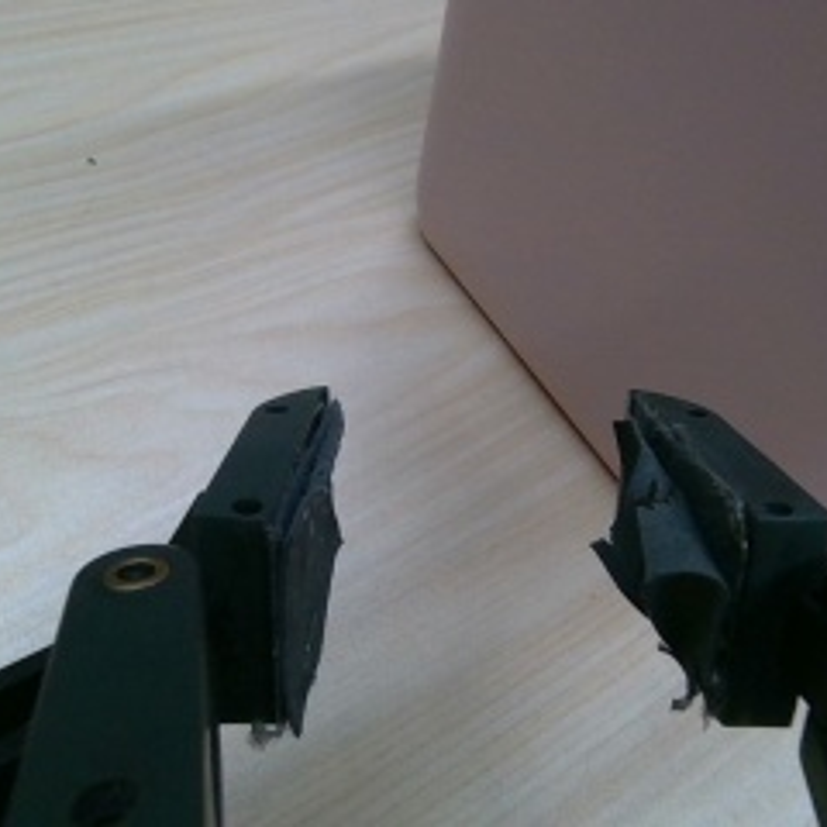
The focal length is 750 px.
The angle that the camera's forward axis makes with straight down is 35 degrees.
